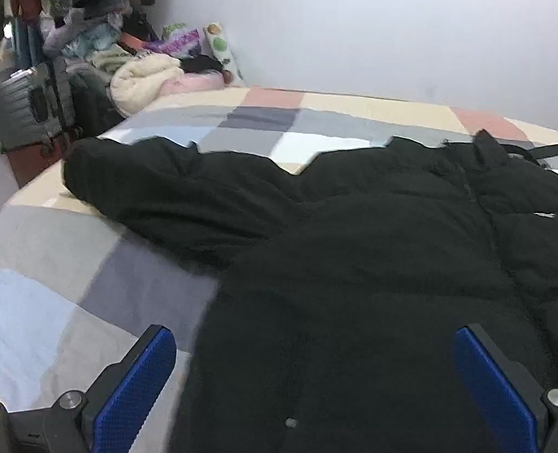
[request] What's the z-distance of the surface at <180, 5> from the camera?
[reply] 1.71 m or so.
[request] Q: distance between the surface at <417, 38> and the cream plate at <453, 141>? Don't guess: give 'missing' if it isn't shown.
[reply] missing
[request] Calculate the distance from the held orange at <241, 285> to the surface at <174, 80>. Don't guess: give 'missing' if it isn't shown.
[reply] missing
